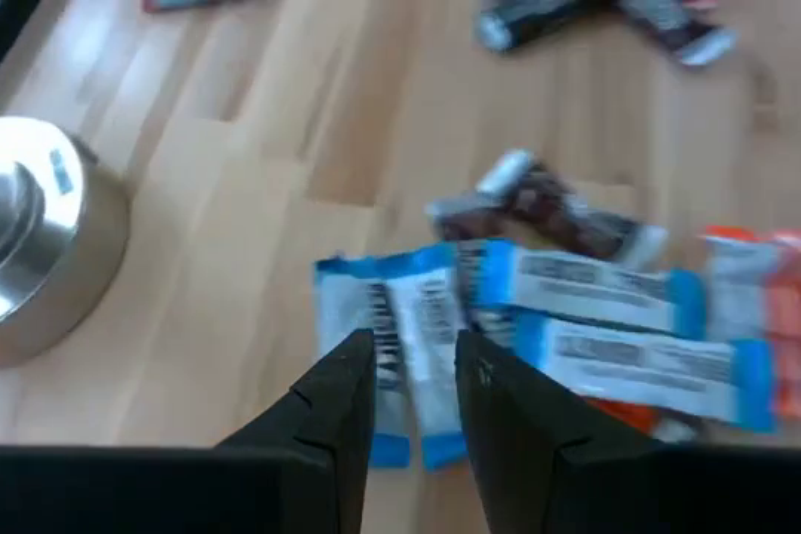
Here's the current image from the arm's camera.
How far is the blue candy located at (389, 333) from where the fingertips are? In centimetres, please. 9.7 centimeters
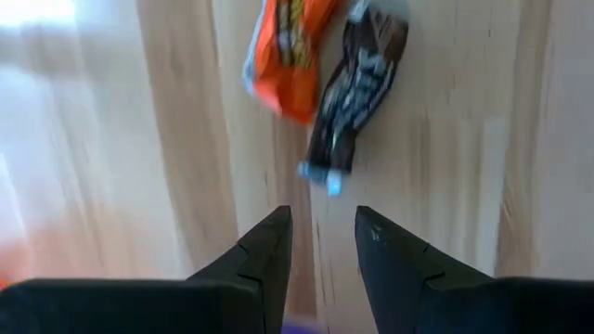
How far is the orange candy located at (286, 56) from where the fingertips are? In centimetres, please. 7.2 centimeters
